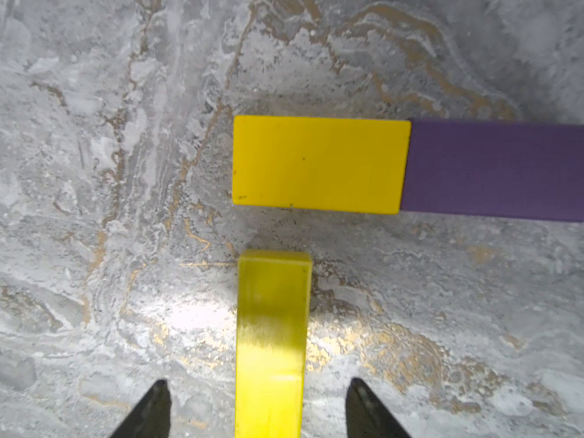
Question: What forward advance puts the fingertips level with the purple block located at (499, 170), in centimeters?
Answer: 3.6

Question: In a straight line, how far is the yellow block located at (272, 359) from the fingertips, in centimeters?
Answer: 2.6

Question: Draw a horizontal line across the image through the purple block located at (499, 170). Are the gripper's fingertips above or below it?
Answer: below

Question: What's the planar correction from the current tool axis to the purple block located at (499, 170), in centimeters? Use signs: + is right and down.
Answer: [+8.0, -6.0]

